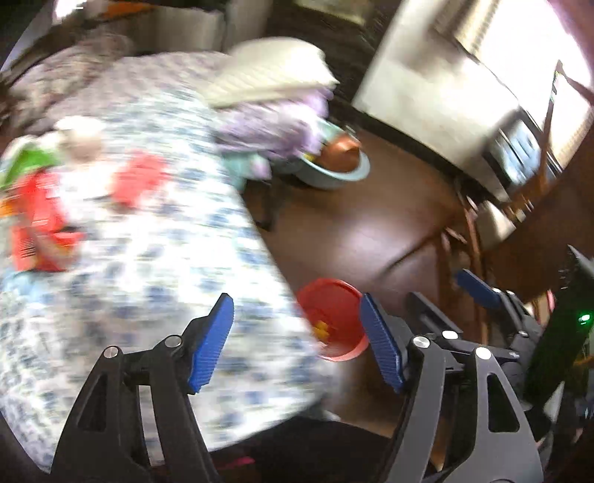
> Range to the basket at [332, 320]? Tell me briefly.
Maybe 677 mm.
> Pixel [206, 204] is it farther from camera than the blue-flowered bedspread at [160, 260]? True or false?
True.
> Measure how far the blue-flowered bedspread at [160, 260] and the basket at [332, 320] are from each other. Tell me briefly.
About 602 mm apart.
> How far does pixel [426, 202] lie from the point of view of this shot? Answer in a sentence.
The depth is 1200 mm.
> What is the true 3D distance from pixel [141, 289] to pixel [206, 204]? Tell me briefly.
Approximately 103 mm.
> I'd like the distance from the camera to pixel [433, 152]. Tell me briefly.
Close to 1367 mm.
